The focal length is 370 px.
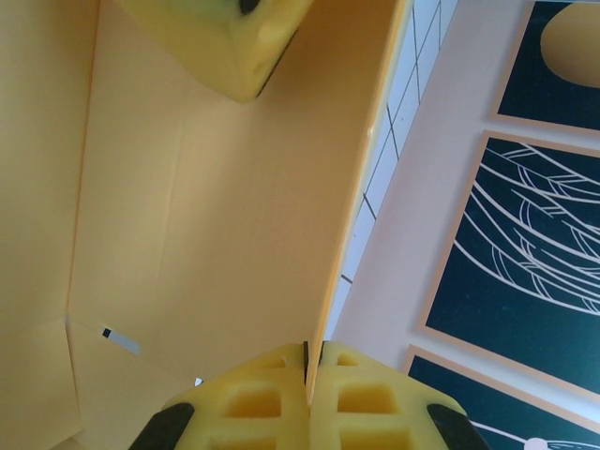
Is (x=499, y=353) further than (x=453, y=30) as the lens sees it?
No

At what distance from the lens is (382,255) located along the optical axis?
56.9cm

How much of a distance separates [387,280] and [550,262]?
0.721 feet

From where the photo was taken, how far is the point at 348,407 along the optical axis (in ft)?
0.232

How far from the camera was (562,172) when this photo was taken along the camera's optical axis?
52.5cm

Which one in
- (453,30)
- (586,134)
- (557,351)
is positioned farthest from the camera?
(453,30)

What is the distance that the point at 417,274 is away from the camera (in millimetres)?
548

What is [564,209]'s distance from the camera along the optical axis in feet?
1.679

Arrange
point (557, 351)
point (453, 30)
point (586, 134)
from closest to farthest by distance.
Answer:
1. point (557, 351)
2. point (586, 134)
3. point (453, 30)

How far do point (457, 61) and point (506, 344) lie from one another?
1.494ft

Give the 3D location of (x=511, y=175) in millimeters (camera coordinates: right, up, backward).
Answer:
(314, 79, -546)

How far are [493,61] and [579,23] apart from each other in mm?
131

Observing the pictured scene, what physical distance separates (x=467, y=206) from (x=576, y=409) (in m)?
0.288

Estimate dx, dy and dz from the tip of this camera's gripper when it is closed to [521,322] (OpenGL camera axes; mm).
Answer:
(295, -91, -398)

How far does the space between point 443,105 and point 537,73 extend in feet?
0.477

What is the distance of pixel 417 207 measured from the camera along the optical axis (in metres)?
0.573

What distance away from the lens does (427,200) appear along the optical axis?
57.3 cm

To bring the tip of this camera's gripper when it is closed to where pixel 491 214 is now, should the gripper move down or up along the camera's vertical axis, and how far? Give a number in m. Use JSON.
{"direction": "up", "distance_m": 0.056}

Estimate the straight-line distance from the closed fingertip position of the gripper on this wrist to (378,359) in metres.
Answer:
0.479

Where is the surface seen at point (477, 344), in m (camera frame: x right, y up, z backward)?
(0.242, -0.157, -0.500)

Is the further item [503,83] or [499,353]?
[503,83]

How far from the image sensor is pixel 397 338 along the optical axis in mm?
532

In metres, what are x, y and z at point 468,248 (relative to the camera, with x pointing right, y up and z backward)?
(0.245, -0.029, -0.537)

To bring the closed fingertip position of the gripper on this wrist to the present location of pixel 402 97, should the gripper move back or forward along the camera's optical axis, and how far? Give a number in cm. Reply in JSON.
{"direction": "forward", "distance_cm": 38.7}

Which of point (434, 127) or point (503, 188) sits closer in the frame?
point (503, 188)

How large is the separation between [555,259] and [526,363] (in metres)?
0.145

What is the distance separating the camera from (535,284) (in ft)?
1.634
